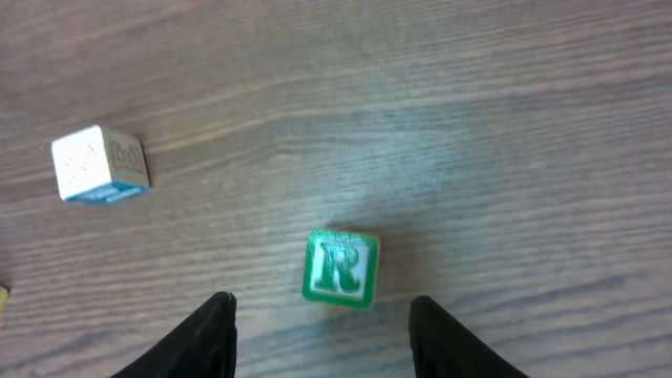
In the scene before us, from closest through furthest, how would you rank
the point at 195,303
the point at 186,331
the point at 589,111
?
1. the point at 186,331
2. the point at 589,111
3. the point at 195,303

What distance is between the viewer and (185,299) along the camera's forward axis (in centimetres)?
18.3

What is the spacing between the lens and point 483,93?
17.0 cm

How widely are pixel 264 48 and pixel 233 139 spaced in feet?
0.179

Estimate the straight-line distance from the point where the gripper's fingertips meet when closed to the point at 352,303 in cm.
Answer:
5.0

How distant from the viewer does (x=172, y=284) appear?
0.608 feet

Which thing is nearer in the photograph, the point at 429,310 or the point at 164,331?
the point at 429,310

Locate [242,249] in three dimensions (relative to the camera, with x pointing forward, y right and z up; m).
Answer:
(0.181, -0.048, -0.033)

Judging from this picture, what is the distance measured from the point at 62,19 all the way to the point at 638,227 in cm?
34.6

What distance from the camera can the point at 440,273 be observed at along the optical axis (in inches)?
6.43

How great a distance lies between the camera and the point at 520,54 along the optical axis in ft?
0.556

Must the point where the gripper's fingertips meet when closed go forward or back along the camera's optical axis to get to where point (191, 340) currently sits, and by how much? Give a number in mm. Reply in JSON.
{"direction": "back", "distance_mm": 27}

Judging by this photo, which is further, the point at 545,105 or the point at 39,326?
the point at 39,326

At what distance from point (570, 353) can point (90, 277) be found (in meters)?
0.250

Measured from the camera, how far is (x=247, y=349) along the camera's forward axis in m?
0.174

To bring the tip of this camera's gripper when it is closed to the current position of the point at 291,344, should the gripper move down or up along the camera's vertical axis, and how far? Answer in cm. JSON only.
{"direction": "down", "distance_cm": 4.4}

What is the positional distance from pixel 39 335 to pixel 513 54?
0.994 feet

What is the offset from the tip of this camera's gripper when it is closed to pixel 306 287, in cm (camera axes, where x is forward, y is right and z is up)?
(4.9, -1.1, -0.7)

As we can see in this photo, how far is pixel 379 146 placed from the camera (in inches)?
6.91

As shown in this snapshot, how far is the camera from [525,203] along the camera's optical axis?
16.1cm

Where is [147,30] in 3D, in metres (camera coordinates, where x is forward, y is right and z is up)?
(0.208, -0.114, 0.096)

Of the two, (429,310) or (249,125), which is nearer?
(429,310)

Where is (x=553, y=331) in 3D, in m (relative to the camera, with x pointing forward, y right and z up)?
(0.153, 0.100, -0.065)

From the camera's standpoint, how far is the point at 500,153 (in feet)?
0.543

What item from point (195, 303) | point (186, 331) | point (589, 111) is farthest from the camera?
point (195, 303)

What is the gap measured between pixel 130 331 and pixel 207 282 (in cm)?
5.2

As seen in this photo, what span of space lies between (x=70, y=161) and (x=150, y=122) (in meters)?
0.047
